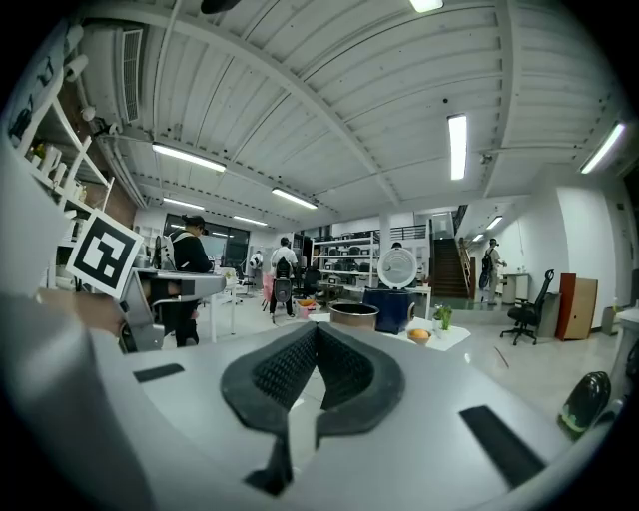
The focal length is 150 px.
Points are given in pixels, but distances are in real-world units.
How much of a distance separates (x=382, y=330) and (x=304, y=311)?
2419 mm

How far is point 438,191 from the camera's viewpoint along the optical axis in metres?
2.736

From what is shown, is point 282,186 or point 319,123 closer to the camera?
point 319,123

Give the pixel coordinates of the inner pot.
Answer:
[353, 315]

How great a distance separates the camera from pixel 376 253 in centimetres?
365.9

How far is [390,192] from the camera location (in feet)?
9.439

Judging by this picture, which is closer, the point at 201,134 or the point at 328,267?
the point at 201,134

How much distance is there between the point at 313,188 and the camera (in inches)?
130.36

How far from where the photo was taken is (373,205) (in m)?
3.884

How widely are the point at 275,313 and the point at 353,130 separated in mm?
3536

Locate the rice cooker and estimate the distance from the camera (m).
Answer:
[392,306], 0.666 m

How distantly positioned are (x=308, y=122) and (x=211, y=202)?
3.738 metres

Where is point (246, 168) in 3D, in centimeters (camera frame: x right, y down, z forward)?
(-140.6, -157.5, 256.3)

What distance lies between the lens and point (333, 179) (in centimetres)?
291.2

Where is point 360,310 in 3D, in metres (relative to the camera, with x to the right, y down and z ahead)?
(0.215, 0.314, 0.719)

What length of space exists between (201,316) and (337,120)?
12.324 ft

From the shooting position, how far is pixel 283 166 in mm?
2565

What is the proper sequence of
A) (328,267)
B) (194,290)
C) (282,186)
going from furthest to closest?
1. (328,267)
2. (282,186)
3. (194,290)

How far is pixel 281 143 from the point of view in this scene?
1.999 metres
